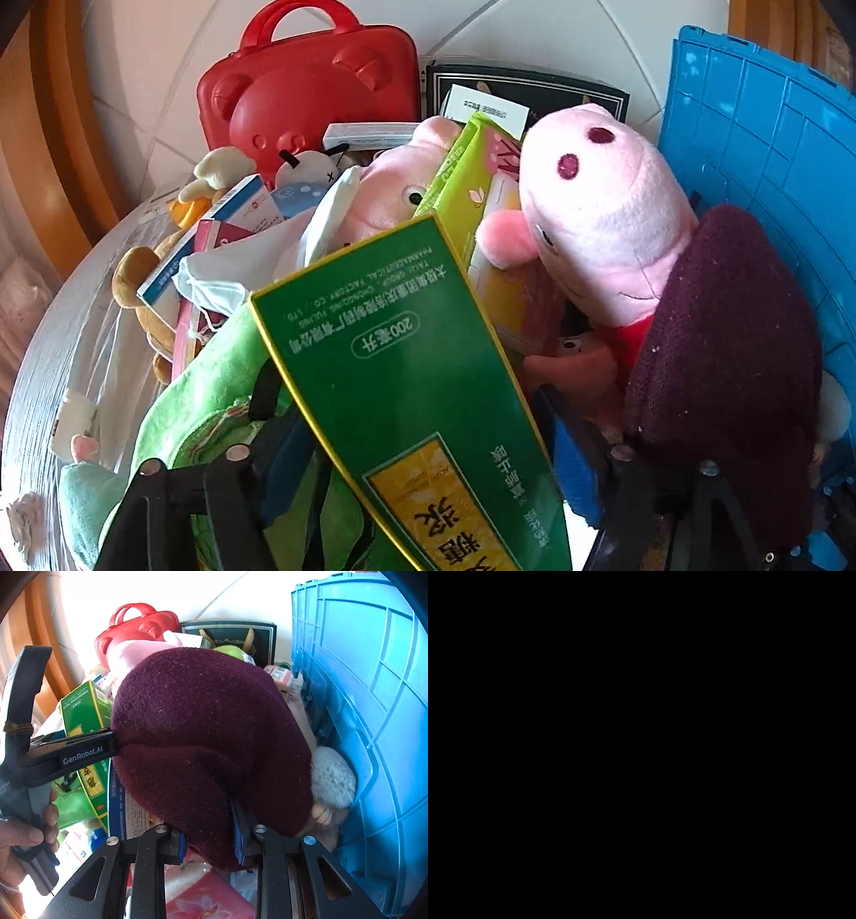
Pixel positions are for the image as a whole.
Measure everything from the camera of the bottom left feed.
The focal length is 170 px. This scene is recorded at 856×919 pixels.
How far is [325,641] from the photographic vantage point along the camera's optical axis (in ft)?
0.39

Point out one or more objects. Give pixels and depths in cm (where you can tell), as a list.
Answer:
- white pompom [331, 776]
- blue plastic crate [374, 704]
- maroon knitted hat [203, 737]: 9.5 cm

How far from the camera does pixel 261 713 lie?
10.0cm

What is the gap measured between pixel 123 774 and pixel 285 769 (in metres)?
0.10

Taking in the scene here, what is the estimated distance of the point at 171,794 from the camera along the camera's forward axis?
8.5 cm

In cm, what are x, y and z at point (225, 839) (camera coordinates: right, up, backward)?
(0.8, -4.8, -8.4)

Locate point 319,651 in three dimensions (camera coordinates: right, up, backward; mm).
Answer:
(134, 125, -140)

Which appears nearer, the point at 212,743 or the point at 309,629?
the point at 212,743

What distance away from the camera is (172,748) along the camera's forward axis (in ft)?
0.31

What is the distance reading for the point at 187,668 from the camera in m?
0.10

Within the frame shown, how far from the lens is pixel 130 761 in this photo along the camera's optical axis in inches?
3.66

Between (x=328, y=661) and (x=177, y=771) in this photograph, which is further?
(x=328, y=661)

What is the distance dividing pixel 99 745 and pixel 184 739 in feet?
0.21

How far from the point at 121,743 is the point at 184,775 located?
51mm

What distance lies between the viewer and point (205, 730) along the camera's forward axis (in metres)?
0.10

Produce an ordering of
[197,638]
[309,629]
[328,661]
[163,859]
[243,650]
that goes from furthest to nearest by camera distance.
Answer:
[243,650], [197,638], [309,629], [328,661], [163,859]

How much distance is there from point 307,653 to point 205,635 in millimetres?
295

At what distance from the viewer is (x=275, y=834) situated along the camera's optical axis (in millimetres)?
69
